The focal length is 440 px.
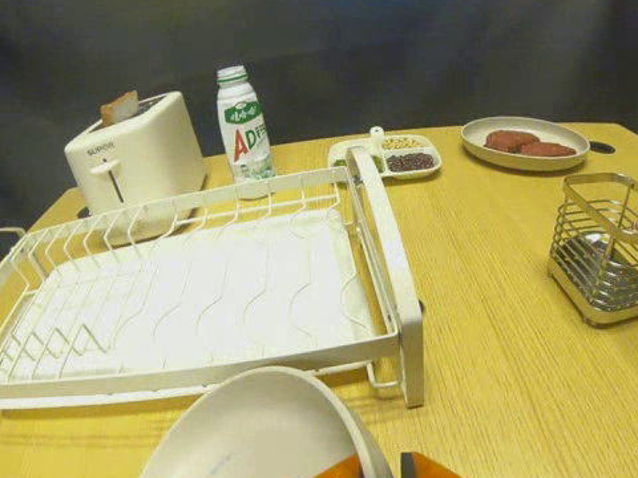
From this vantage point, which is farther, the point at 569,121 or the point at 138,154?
the point at 569,121

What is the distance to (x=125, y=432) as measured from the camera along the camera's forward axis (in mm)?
282

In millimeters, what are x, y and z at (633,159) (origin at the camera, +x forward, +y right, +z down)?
(606, 534, -180)

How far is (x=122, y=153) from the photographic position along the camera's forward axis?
460mm

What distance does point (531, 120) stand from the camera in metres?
0.685

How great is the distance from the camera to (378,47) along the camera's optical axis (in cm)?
82.5

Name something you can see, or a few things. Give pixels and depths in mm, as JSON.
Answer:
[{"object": "dish", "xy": [525, 141], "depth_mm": 644}, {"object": "rack", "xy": [170, 300], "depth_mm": 402}]

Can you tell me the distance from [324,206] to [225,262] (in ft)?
0.470

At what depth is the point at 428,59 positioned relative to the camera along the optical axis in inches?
33.16

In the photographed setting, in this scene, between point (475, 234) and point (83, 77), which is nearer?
point (475, 234)

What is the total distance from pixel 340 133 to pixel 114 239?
0.574 m

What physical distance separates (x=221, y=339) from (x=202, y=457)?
14.7 centimetres

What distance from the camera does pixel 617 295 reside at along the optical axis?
0.282 meters

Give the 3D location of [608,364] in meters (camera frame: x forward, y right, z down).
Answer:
(0.258, 0.213, 0.103)

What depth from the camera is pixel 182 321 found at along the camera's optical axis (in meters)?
0.374

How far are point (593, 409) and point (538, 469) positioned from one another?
2.63 inches

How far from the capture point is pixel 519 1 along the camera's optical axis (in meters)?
0.756

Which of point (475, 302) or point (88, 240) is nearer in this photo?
point (475, 302)
